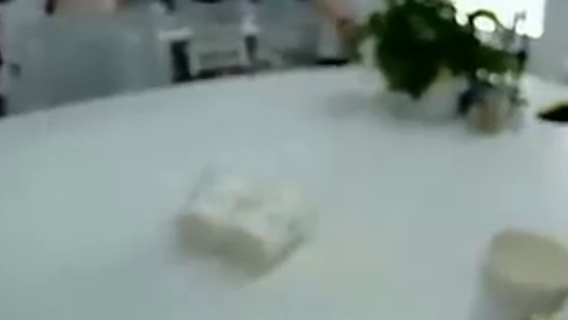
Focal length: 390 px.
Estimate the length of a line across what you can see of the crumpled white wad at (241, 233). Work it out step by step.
Actual size ≈ 9.1 cm
Edges: (234, 267), (252, 183)
Size in the image = sqrt((252 - 234)^2 + (267 - 183)^2) = 86 px
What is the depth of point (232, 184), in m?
0.418
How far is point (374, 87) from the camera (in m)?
1.174
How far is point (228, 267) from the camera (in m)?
0.376
